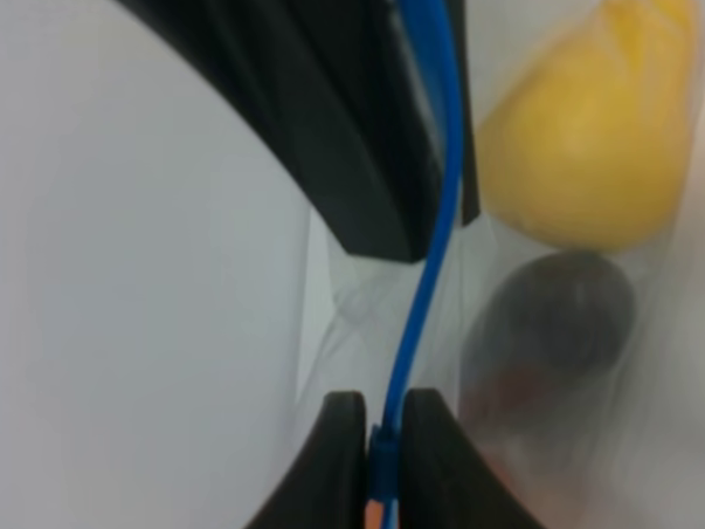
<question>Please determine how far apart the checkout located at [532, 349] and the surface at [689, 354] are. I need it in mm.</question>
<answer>not in this picture</answer>
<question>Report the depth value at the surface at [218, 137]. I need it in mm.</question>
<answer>471 millimeters</answer>
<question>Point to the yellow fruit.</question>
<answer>[595, 136]</answer>
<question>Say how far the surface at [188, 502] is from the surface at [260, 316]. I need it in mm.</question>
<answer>137 millimeters</answer>
